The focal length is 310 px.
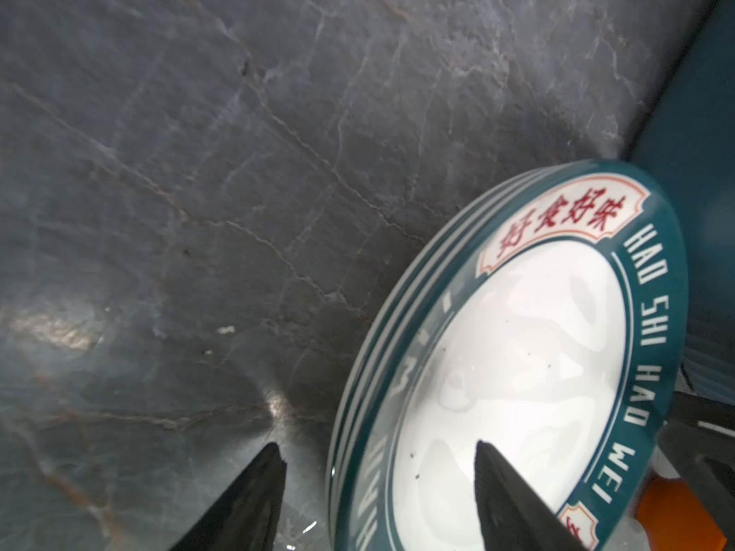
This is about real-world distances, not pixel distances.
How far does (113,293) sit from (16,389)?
0.095 ft

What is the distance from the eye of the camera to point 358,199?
0.103 m

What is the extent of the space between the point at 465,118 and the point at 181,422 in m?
0.135

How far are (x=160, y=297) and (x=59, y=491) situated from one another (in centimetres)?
5.5

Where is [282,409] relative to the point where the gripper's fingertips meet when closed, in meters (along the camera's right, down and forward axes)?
(-0.032, -0.009, 0.013)

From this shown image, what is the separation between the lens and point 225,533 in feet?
0.202

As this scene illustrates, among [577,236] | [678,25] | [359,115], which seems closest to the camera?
[359,115]

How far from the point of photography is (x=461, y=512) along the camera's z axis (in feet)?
0.439

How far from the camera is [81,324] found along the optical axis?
3.11 inches

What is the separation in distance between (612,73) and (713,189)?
0.067 metres

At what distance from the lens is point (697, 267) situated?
0.467 feet

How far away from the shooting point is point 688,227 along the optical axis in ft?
0.444

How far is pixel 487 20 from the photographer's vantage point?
0.111 metres

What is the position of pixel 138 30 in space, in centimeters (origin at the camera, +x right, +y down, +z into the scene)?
(-5.2, -5.3, 7.3)

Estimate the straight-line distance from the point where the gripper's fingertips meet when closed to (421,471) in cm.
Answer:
3.8

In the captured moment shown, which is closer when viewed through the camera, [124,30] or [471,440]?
[124,30]

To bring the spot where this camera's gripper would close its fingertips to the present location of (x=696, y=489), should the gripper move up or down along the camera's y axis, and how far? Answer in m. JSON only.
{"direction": "down", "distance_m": 0.039}

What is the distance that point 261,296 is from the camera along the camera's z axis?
96 millimetres

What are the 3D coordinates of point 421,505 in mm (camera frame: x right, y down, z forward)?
(22, 87, 122)

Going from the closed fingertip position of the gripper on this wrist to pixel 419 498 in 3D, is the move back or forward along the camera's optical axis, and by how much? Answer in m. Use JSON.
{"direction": "forward", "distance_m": 0.028}

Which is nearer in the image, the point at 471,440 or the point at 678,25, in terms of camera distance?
the point at 471,440

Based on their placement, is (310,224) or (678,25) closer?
(310,224)

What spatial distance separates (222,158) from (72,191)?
1.30 inches

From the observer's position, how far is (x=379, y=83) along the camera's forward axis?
9.9 centimetres

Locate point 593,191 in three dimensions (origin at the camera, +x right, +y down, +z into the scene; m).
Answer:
(0.079, -0.027, 0.103)

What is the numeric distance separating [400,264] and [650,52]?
6.86 inches

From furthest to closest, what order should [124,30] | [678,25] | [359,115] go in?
[678,25] → [359,115] → [124,30]
